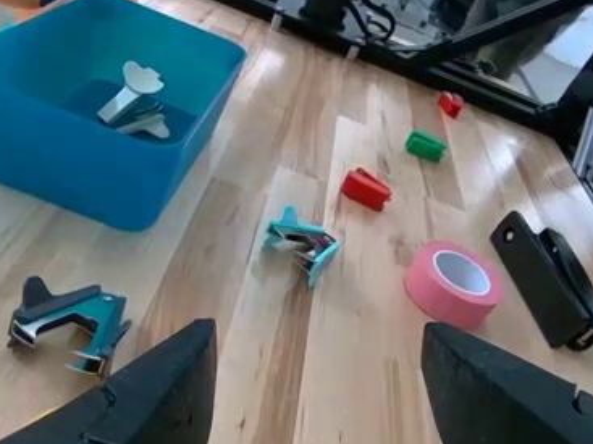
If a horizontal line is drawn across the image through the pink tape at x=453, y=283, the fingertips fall below it.
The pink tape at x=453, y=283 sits 0.273 metres from the gripper's fingertips.
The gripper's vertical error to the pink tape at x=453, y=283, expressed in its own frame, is 0.080 metres down.
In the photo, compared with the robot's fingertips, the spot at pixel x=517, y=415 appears lower.
